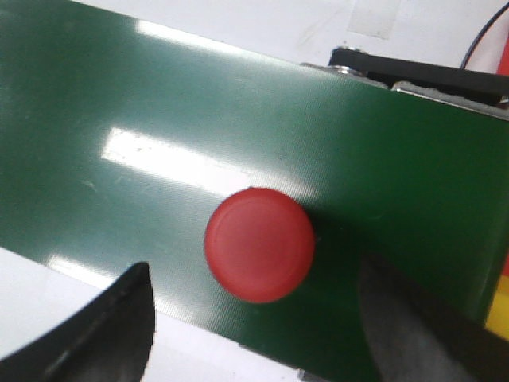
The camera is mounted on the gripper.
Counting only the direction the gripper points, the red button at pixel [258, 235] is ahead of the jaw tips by 3 cm.
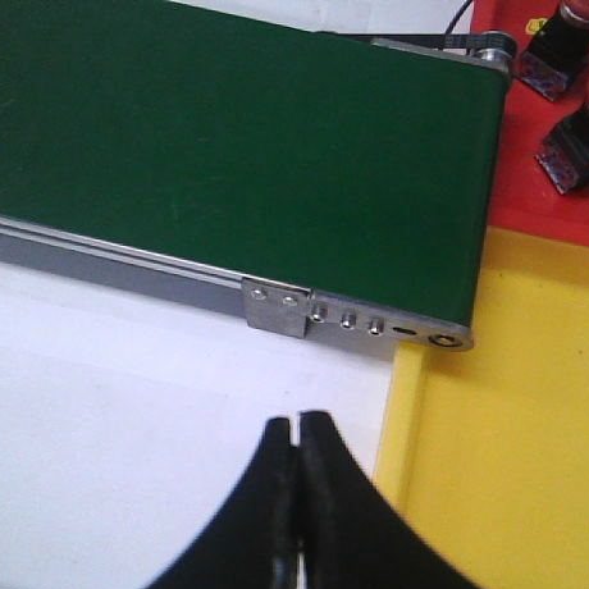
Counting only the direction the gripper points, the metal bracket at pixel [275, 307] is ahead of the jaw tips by 20 cm.
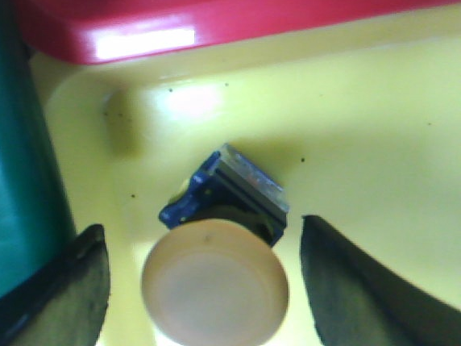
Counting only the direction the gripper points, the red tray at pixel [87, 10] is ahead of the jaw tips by 5 cm.
